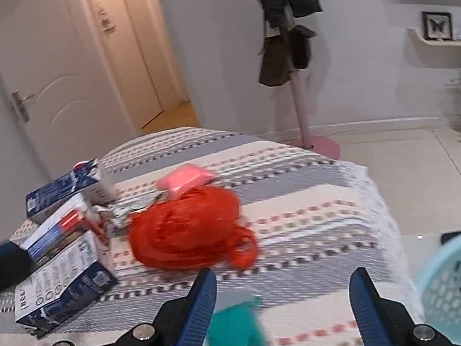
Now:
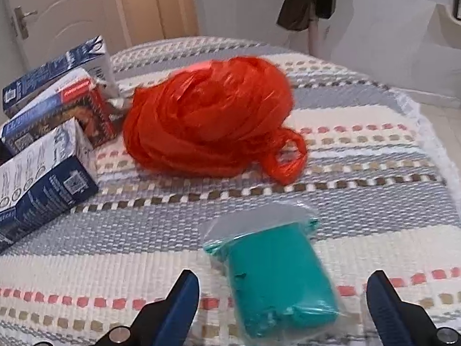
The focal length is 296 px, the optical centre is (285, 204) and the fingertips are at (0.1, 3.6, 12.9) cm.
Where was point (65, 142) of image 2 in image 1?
[88, 250]
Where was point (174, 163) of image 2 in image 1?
[167, 265]
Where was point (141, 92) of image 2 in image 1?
[135, 217]
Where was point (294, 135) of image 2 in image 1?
[247, 233]
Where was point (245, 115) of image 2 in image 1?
[204, 233]
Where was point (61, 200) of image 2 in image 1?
[93, 291]
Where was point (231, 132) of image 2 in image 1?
[199, 243]
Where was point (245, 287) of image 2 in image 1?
[213, 344]
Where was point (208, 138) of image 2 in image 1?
[185, 248]
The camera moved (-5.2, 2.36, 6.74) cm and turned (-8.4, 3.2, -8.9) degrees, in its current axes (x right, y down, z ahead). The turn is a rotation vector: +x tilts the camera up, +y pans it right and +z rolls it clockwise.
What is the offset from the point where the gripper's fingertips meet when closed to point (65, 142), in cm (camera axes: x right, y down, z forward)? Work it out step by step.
Same point in image 1: (88, 250)
Lens distortion: too large to triangulate
Depth by eye ≈ 15.6 cm
Right of the camera ≈ -14.9 cm
Down from the camera ≈ -4.2 cm
From the fingertips = (right, down, depth) - fingertips = (-14.9, -4.2, 15.6) - (0.1, 3.6, 12.9) = (-15.0, -7.8, 2.7) cm
Would closing now pinch that exact spot? no
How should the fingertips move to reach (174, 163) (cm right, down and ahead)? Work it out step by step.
Same point in image 1: (167, 265)
Lens distortion: too large to triangulate
Depth by eye ≈ 15.5 cm
Right of the camera ≈ -6.2 cm
Down from the camera ≈ -2.3 cm
From the fingertips = (right, down, depth) - fingertips = (-6.2, -2.3, 15.5) - (0.1, 3.6, 12.9) = (-6.3, -5.9, 2.6) cm
Would closing now pinch that exact spot? no
